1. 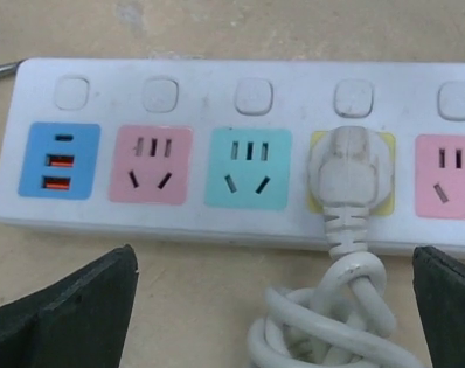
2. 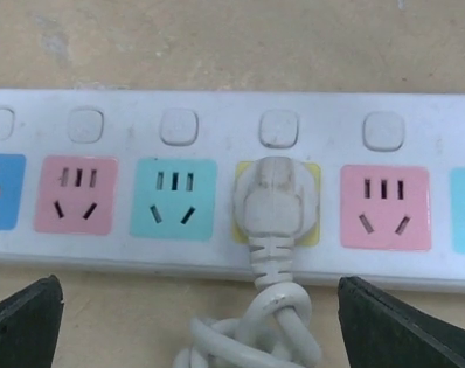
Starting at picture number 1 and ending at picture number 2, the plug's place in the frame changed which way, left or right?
left
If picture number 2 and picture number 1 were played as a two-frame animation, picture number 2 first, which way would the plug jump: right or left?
right
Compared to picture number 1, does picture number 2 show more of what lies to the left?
no
